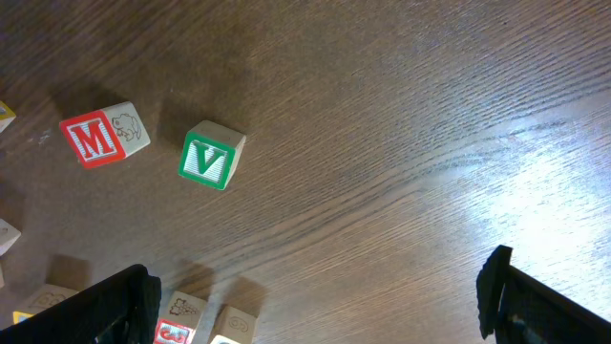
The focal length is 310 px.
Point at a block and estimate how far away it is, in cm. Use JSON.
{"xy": [105, 134], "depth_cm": 17.7}
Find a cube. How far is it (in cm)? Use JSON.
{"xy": [181, 316], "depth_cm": 24.7}
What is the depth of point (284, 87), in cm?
19.5
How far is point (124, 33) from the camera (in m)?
0.185
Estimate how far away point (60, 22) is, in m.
0.184
